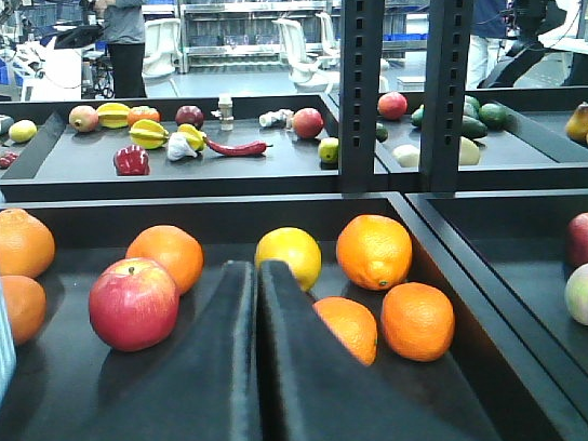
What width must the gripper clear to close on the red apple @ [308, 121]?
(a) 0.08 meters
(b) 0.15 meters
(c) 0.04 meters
(a)
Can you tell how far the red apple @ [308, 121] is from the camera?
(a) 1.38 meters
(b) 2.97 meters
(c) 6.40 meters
(a)
